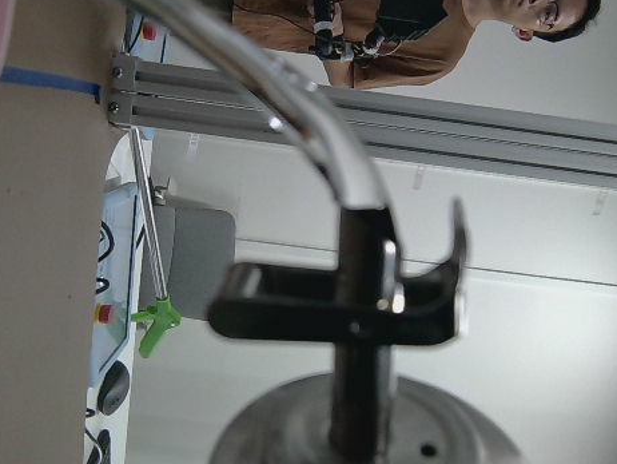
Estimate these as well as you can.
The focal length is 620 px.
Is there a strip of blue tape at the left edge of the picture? Yes, there is a strip of blue tape at the left edge.
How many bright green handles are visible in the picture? One
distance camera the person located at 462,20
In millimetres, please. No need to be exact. About 1633 millimetres
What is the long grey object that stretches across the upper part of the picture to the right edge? A grooved metal beam
